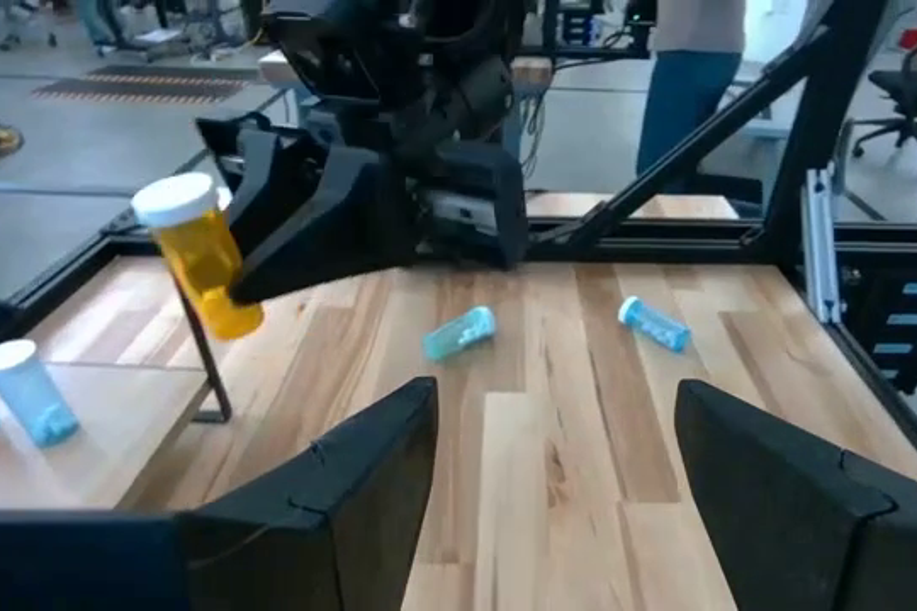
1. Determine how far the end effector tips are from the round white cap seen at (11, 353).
35.1 cm.
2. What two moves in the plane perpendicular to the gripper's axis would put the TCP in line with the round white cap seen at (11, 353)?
Left: 29.4 cm, down: 7.1 cm.
